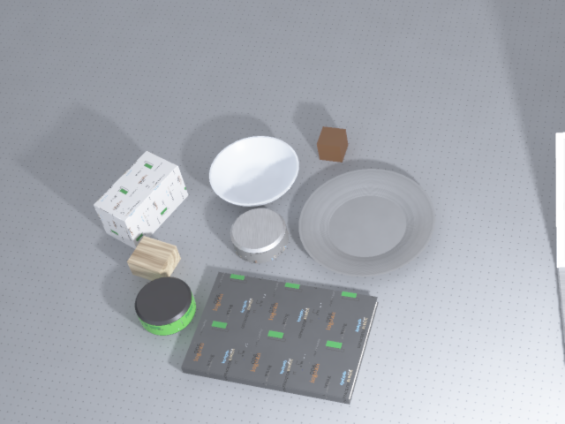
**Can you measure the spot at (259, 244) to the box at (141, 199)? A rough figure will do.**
0.2 m.

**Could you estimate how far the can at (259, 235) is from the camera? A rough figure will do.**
1.6 m.

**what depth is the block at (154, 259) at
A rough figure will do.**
1.6 m.

